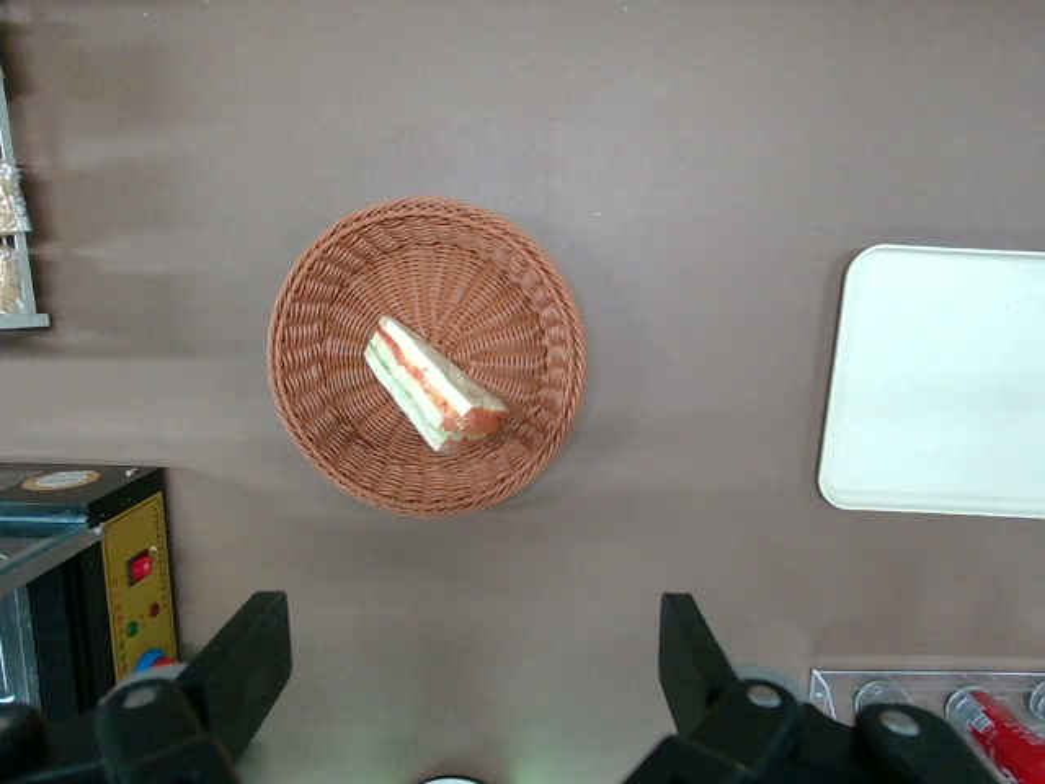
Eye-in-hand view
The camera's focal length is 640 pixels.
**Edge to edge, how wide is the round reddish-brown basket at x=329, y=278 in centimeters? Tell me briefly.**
Roughly 29 cm.

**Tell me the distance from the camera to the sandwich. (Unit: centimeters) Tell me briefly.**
Close to 54 cm.

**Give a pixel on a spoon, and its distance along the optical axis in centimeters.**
The camera can't see the spoon from here.

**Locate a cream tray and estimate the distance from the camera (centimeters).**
x=946, y=376, 62 cm

